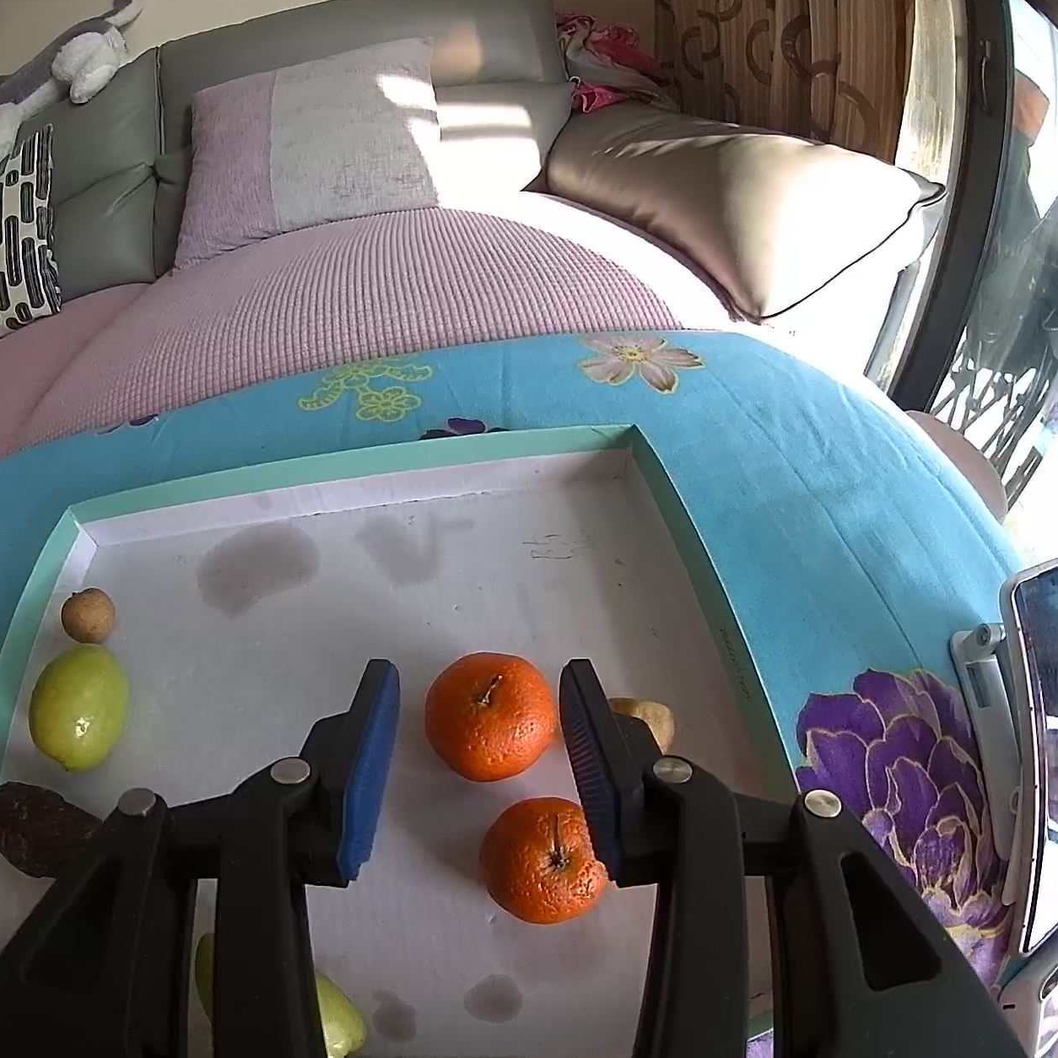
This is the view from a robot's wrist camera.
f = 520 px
Were this image turned on its side counterclockwise, would the small tan fruit at (86, 618) be shown above or below the larger orange at (488, 709)?
1: above 2: below
2

After rotating the image 180 degrees, is the small tan fruit at (86, 618) on the left or right of the larger orange at (488, 709)?
1: left 2: right
2

